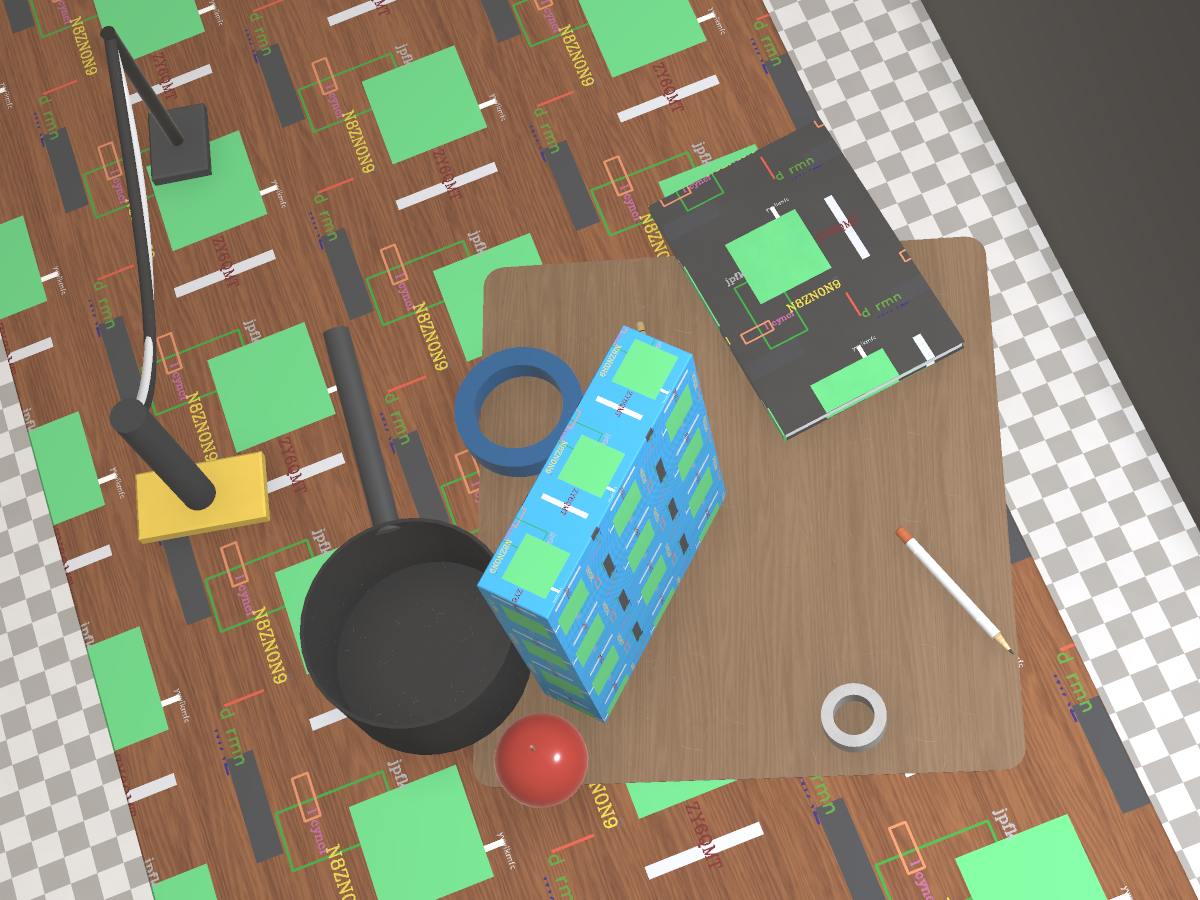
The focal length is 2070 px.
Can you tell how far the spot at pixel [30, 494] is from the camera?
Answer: 8.2 feet
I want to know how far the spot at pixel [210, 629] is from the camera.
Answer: 5.6 feet
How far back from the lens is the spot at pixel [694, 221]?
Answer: 5.8 feet
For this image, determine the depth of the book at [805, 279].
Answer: 5.7 feet
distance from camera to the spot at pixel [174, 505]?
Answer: 5.7 feet
